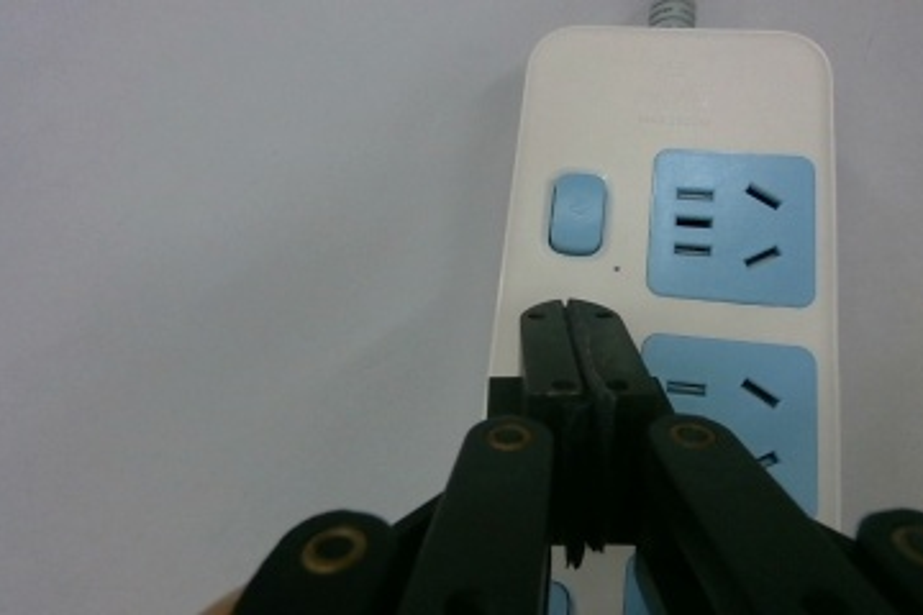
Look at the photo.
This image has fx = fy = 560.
### If I want to set a napkin beside the power strip on the side facing the blue rocker switch, which side of the power strip is that in the image, right or left?
left

### If the power strip had to be moved to sit on the centre marker, should it go right or left?
left

